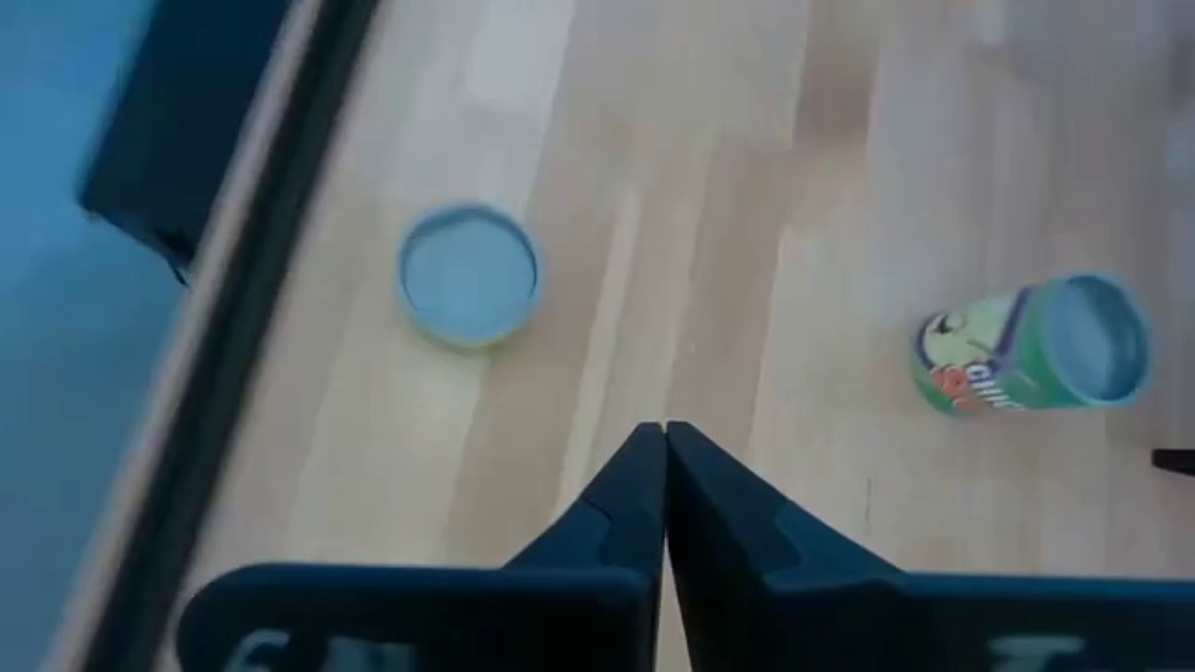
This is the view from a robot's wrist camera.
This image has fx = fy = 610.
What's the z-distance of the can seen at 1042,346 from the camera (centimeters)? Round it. 27 centimeters
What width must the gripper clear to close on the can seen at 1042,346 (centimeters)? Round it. 6 centimeters
